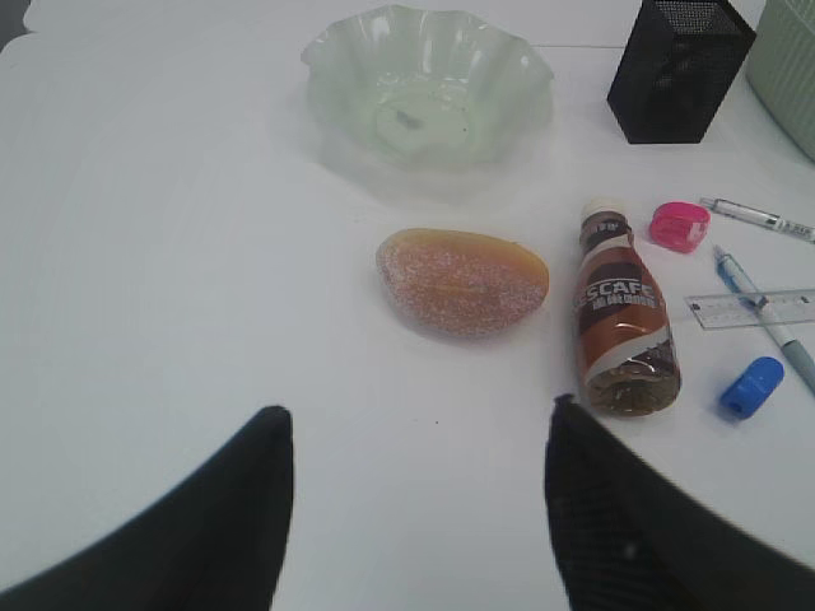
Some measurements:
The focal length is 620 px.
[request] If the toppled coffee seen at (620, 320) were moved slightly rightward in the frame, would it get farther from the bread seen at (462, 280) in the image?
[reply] Yes.
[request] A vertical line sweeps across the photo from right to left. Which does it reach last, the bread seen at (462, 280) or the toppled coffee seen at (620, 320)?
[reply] The bread.
